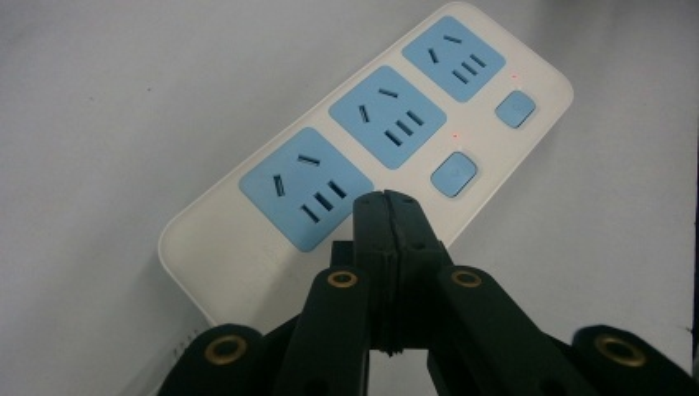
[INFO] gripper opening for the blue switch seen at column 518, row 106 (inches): 0.4
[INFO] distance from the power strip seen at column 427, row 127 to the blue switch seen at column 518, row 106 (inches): 1.6
